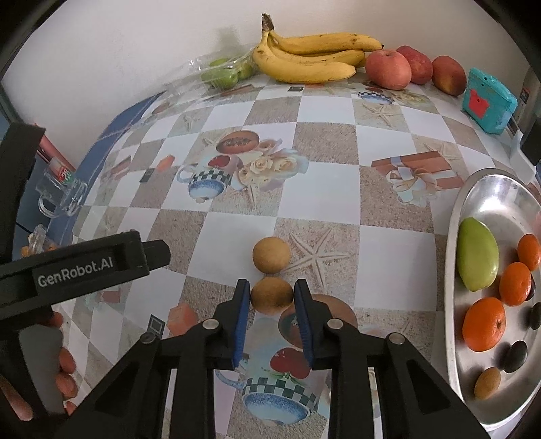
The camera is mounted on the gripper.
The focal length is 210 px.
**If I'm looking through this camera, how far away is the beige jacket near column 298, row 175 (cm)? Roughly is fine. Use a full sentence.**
I can't find the beige jacket in this picture.

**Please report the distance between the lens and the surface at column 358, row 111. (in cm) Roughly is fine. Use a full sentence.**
The surface at column 358, row 111 lies at roughly 20 cm from the camera.

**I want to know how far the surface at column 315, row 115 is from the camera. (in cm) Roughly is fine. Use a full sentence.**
Along the camera's viewing axis, the surface at column 315, row 115 is 21 cm out.

